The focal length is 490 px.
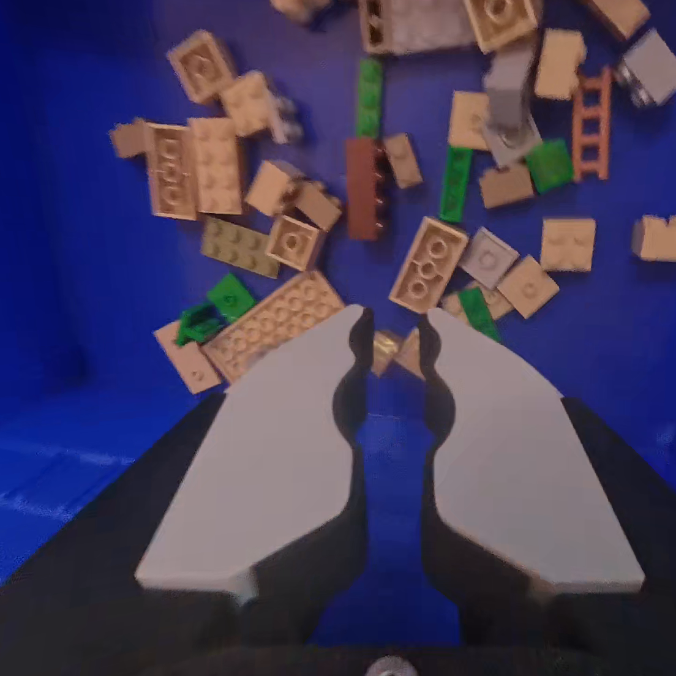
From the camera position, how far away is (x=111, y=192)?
0.698 feet

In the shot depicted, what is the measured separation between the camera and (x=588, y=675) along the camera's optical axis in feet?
0.153

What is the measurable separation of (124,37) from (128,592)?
19.3cm

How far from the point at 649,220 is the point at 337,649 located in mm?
147

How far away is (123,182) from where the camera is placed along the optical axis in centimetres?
21.0

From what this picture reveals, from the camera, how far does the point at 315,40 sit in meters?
0.169

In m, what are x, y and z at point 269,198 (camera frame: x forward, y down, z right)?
(0.175, -0.048, -0.022)

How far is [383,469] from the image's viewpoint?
18.0 centimetres

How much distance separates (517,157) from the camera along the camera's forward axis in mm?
153

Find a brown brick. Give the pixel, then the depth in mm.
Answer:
(364,188), 163 mm

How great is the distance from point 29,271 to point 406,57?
172mm

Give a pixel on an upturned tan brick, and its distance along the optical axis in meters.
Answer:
(428, 273), 0.173 meters

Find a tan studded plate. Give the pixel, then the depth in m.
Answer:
[274, 324], 0.204 m

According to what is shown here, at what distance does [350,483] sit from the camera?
75 mm

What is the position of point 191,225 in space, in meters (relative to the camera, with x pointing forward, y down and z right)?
(0.206, -0.044, -0.055)

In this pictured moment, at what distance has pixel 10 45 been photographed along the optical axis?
8.05 inches
